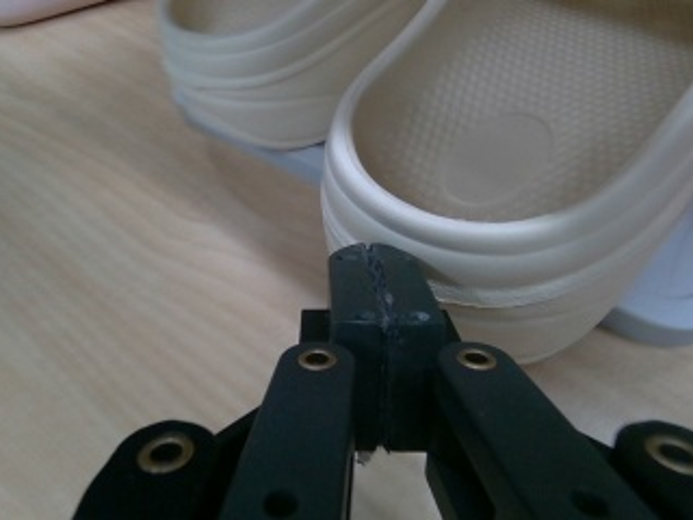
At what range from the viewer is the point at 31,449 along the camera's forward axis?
15.1 cm

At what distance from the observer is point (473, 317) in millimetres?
108

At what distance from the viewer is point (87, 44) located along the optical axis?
281 mm

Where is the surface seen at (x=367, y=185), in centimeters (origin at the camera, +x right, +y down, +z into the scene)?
(0.5, -1.7, 10.8)

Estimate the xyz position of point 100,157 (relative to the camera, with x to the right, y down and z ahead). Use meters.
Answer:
(-0.120, -0.050, 0.224)

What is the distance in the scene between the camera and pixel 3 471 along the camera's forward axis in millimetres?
149

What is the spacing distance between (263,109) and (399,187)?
66mm

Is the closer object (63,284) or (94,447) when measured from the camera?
(94,447)

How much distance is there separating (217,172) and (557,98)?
136 millimetres

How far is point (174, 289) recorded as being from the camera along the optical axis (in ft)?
0.580

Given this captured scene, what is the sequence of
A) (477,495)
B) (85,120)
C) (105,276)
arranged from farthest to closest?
1. (85,120)
2. (105,276)
3. (477,495)

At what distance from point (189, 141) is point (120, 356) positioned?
0.106m

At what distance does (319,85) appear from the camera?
169mm

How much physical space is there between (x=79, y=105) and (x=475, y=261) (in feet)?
0.800

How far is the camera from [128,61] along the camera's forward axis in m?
0.263

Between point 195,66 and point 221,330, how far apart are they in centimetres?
9.2

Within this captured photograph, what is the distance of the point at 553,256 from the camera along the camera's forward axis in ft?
0.364

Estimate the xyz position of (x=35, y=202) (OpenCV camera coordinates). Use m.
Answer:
(-0.145, -0.027, 0.213)

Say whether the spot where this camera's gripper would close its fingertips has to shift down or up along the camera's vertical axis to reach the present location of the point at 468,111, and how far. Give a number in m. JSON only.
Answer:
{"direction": "up", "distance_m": 0.057}

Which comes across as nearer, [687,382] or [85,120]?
[687,382]

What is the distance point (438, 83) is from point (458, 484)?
129 mm

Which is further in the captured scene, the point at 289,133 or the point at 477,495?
the point at 289,133

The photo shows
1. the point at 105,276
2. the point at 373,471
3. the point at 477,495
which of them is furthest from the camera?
the point at 105,276

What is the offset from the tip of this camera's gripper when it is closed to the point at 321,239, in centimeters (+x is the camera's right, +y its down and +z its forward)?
(-1.4, -1.6, 6.7)

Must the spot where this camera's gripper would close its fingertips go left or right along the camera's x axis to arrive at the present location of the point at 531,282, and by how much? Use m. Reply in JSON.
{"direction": "right", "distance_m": 0.040}

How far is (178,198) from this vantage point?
0.660 feet

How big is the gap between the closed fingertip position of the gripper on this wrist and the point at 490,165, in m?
0.057
